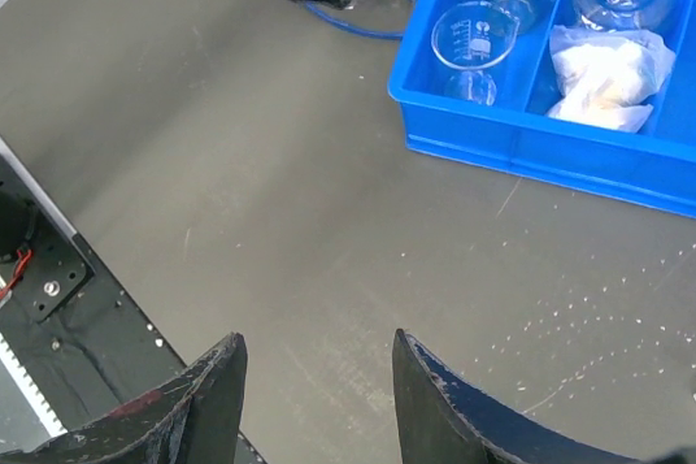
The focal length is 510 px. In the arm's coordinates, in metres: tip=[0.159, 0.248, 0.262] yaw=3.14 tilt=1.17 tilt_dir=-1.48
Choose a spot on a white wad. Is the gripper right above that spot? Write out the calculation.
White wad: at (604, 76)
Where the gripper would land: (395, 392)
Error right in the picture ≈ 0.159 m
Error up in the picture ≈ 0.210 m
Picture right, in the arm's axes = (cos(yaw), sin(yaw)) = (cos(3.14), sin(3.14)) = (-1.000, 0.002)
Picture up, in the arm's axes = (-sin(yaw), cos(yaw)) = (-0.002, -1.000)
Move = error right × picture right + error up × picture up = 0.159 × (-1.000, 0.002) + 0.210 × (-0.002, -1.000) = (-0.159, -0.210) m
New position = tip + move = (0.159, 0.248) + (-0.159, -0.210) = (0.000, 0.038) m
Distance to move = √((-0.159)² + (-0.210)²) = 0.263 m
Lined up (within 0.02 m)? 0.263 ≥ 0.02, so no
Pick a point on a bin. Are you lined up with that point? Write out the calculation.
Bin: at (540, 139)
Where the gripper would land: (395, 392)
Error right in the picture ≈ 0.110 m
Error up in the picture ≈ 0.162 m
Picture right, in the arm's axes = (cos(yaw), sin(yaw)) = (cos(3.14), sin(3.14)) = (-1.000, 0.002)
Picture up, in the arm's axes = (-sin(yaw), cos(yaw)) = (-0.002, -1.000)
Move = error right × picture right + error up × picture up = 0.110 × (-1.000, 0.002) + 0.162 × (-0.002, -1.000) = (-0.110, -0.162) m
New position = tip + move = (0.159, 0.248) + (-0.110, -0.162) = (0.049, 0.086) m
Distance to move = √((-0.110)² + (-0.162)²) = 0.196 m
Lined up (within 0.02 m)? 0.196 ≥ 0.02, so no
